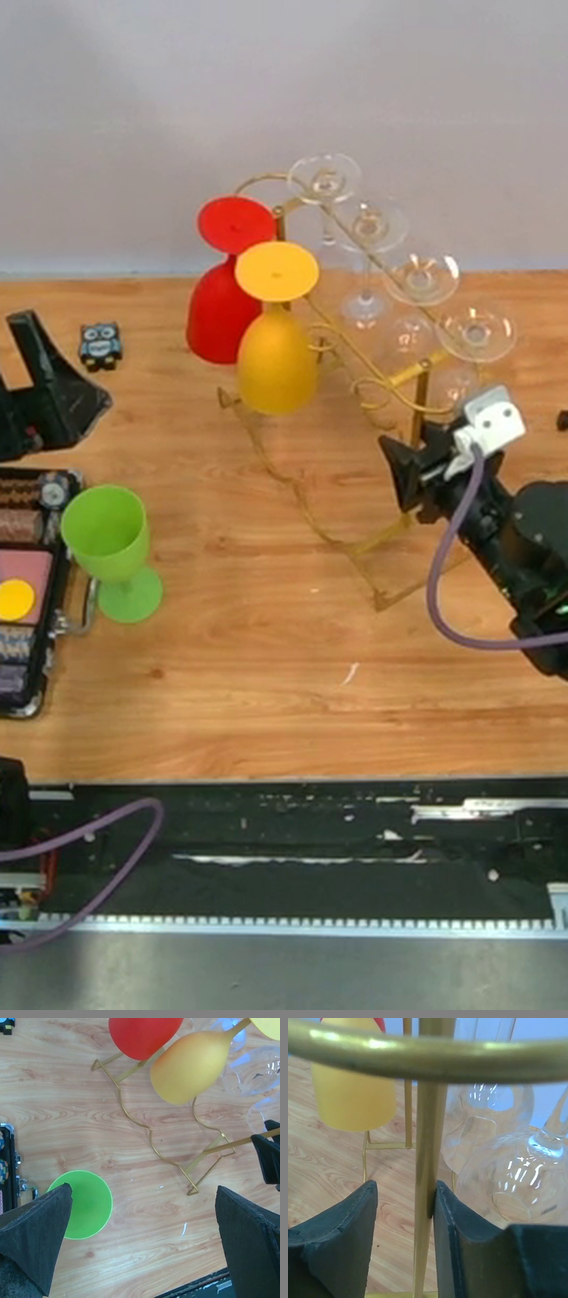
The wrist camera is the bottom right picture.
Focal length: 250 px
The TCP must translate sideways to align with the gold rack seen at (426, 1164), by 0.013 metres to the right.
